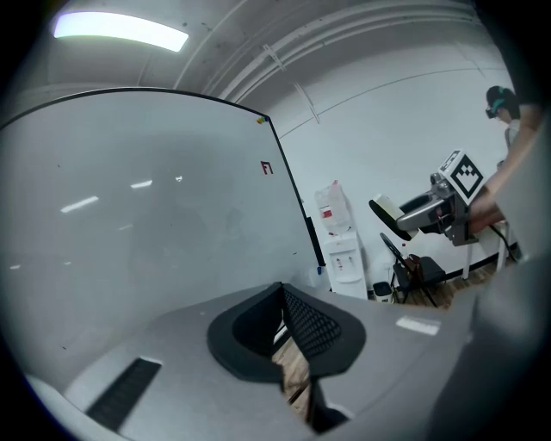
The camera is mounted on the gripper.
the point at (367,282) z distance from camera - 1.23 m.
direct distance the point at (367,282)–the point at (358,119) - 1.78 m.
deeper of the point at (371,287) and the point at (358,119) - The point at (371,287).
